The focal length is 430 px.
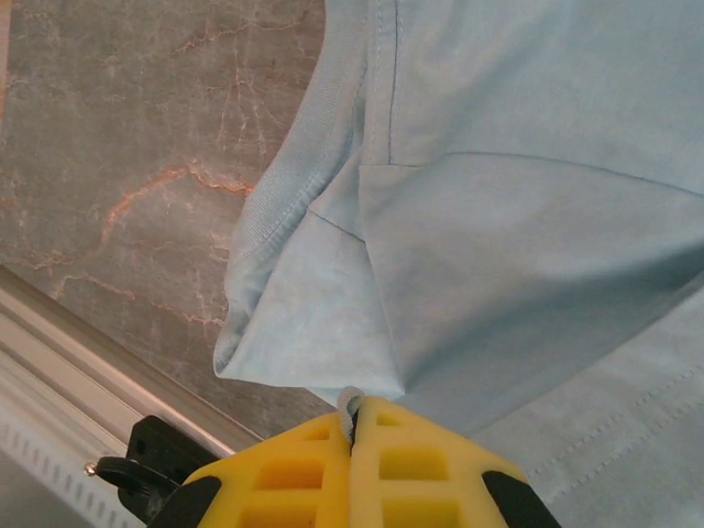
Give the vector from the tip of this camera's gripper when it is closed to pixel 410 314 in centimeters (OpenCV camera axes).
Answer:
(2.5, -1.5, 8.2)

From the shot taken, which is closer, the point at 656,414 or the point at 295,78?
the point at 656,414

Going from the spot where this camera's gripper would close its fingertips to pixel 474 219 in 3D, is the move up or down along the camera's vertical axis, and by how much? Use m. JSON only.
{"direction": "up", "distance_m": 0.052}

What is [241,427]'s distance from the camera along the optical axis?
0.773 ft

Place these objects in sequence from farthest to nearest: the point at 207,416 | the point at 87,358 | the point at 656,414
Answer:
1. the point at 87,358
2. the point at 207,416
3. the point at 656,414

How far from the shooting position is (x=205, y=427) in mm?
246

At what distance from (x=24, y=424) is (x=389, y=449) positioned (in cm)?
35.6

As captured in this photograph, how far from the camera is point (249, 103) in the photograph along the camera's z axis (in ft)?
0.645

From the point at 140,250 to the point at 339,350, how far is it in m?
0.132

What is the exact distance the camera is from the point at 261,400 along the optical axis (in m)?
0.226

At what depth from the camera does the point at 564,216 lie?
154mm

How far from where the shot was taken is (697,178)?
13.9 cm

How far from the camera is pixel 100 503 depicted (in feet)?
0.980

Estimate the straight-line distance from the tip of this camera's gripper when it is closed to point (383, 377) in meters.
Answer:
0.091

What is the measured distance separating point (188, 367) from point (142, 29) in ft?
0.583

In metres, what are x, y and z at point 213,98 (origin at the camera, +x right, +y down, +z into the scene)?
(-0.063, -0.079, 0.203)

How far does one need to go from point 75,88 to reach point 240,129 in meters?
0.112

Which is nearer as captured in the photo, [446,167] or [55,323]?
[446,167]

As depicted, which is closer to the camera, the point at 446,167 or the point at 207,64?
the point at 446,167

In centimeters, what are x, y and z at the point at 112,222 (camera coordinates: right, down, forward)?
(-13.3, -2.4, 24.4)

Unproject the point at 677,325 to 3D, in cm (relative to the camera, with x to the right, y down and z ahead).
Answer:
(10.7, 1.9, 13.8)

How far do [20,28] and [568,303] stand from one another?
0.318 meters

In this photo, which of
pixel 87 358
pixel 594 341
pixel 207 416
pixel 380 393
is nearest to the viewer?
pixel 594 341

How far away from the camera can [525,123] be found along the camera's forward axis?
0.510 feet

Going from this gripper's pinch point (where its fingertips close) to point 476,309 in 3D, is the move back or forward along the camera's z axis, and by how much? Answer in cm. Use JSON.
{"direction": "forward", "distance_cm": 7.4}

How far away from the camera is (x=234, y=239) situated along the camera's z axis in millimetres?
196

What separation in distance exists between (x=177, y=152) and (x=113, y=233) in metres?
0.067
